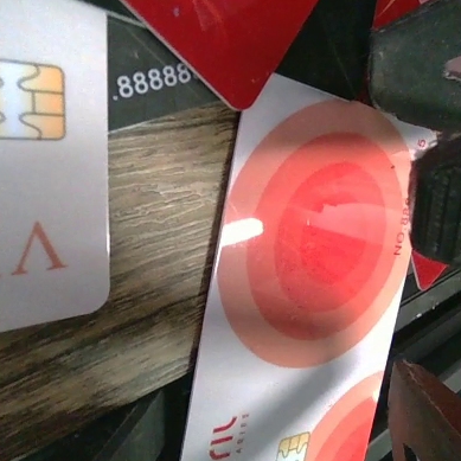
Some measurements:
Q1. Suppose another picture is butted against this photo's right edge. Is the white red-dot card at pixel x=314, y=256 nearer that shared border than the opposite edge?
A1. yes

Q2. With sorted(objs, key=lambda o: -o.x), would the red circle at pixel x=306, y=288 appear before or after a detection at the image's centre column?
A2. before

